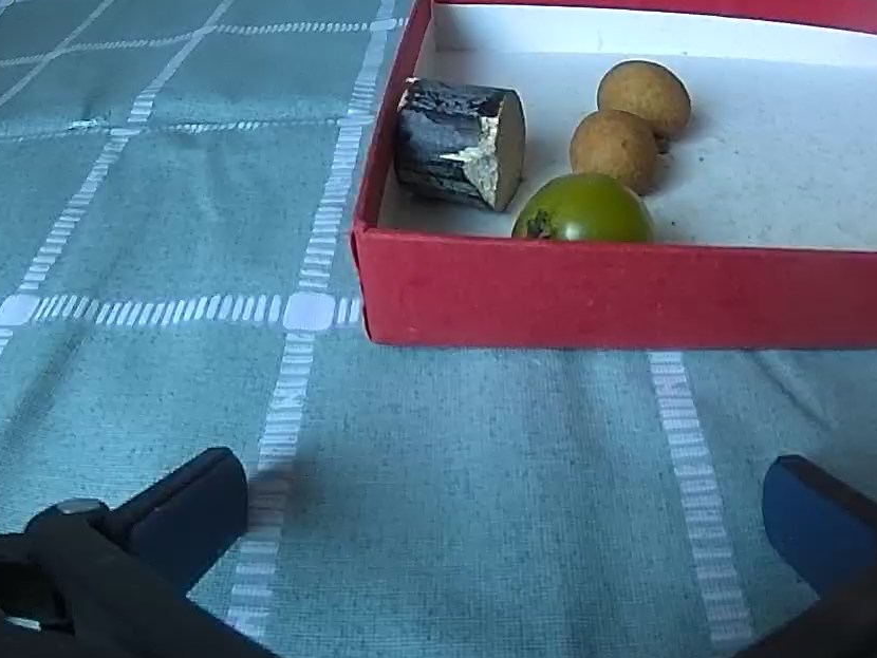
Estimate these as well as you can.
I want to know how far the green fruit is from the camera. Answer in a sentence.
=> Along the camera's viewing axis, the green fruit is 177 millimetres out.
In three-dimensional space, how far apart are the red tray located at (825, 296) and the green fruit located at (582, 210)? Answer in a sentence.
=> The distance of the red tray from the green fruit is about 61 millimetres.
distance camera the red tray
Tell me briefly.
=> The red tray is at a depth of 174 millimetres.
